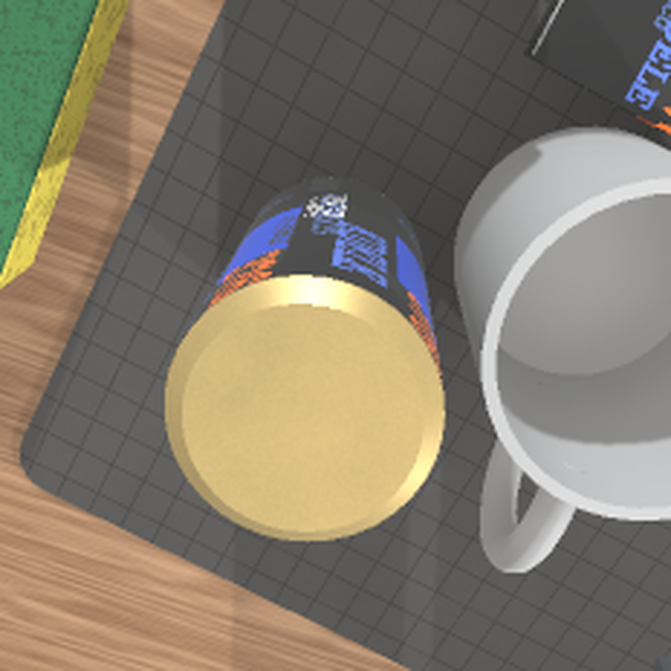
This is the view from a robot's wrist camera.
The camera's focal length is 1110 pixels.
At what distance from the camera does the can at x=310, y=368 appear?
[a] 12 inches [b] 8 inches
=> [b]
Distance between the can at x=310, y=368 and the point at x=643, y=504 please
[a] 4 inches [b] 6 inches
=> [a]
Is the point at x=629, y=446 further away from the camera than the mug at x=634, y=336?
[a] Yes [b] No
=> [b]
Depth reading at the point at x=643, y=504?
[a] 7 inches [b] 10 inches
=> [b]
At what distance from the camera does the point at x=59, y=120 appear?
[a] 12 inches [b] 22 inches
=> [a]
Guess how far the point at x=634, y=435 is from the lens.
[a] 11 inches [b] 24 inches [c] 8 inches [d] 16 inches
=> [a]
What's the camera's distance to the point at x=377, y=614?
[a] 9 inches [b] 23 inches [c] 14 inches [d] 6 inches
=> [c]
